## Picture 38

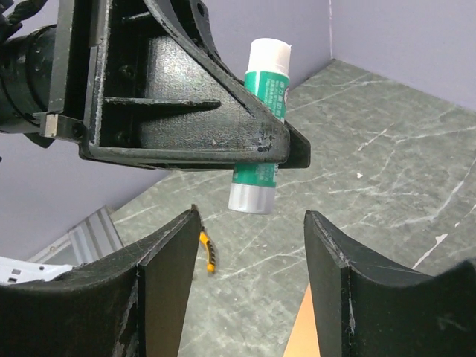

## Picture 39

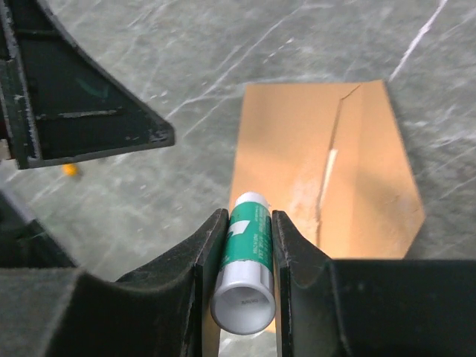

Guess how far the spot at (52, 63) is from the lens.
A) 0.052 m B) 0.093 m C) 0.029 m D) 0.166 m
D
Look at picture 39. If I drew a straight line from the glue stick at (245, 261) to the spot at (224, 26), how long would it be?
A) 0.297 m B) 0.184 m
A
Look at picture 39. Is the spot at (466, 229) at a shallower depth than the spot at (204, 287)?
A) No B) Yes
A
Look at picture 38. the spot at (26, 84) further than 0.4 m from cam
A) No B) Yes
A
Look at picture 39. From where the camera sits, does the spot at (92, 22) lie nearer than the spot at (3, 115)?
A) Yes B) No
B
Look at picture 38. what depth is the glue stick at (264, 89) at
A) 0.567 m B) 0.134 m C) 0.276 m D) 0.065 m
B
